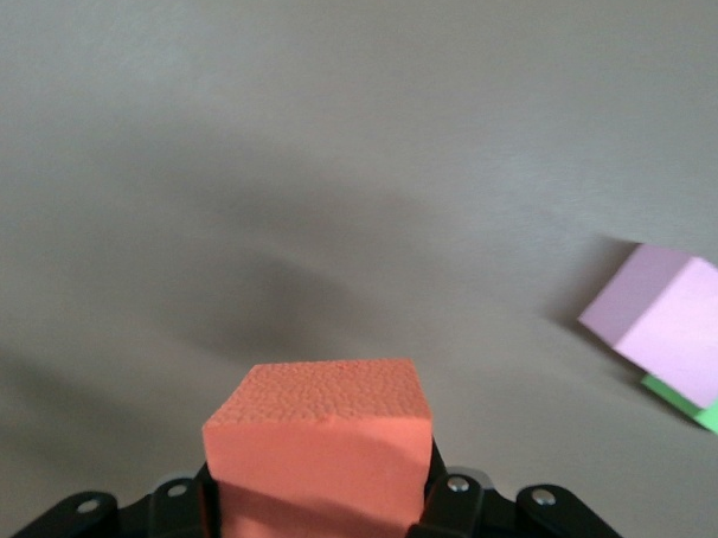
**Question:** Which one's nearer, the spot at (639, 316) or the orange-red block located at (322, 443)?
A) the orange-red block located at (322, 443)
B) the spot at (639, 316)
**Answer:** A

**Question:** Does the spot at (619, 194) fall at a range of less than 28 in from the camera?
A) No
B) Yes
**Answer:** B

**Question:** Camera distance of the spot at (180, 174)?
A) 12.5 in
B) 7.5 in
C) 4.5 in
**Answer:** A

